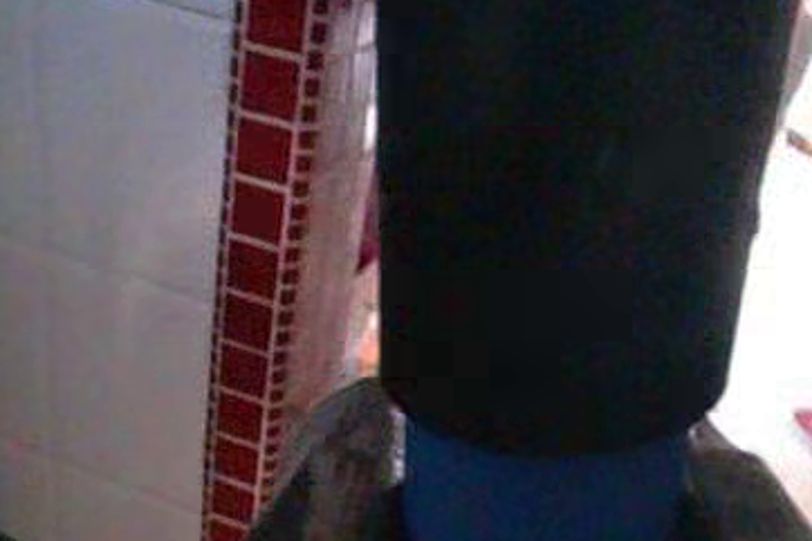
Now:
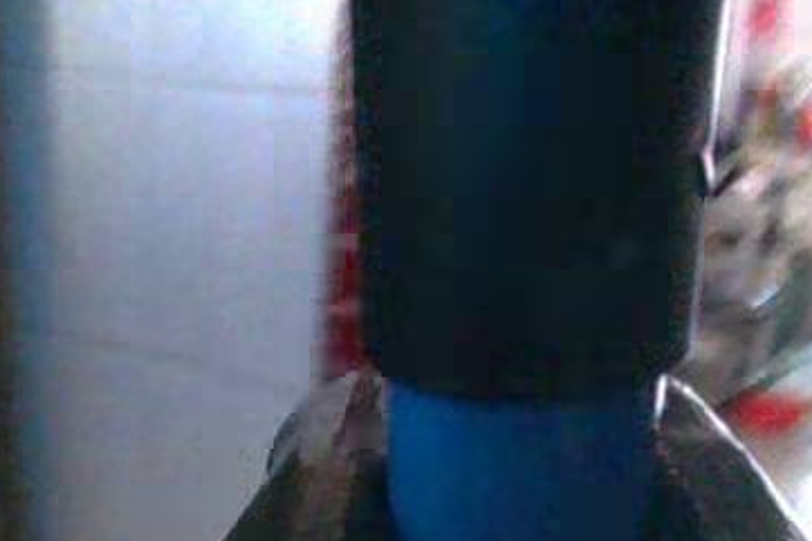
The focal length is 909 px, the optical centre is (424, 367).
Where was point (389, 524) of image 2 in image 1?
on the gripper
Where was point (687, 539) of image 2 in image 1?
on the gripper
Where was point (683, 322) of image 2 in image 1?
on the gripper
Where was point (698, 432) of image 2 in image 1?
on the gripper
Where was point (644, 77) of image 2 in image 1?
on the gripper
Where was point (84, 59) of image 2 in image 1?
out of view
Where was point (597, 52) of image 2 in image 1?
on the gripper
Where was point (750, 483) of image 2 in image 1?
on the gripper
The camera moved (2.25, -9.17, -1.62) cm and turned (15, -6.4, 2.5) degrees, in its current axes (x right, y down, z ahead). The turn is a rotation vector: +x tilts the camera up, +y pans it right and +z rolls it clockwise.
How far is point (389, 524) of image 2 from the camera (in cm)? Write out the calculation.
Same point in image 1: it moves with the camera, so can't triangulate
Depth by eye ~ 6.9 cm
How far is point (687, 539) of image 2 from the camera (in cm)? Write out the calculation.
Same point in image 1: it moves with the camera, so can't triangulate
Depth by eye ~ 6.7 cm
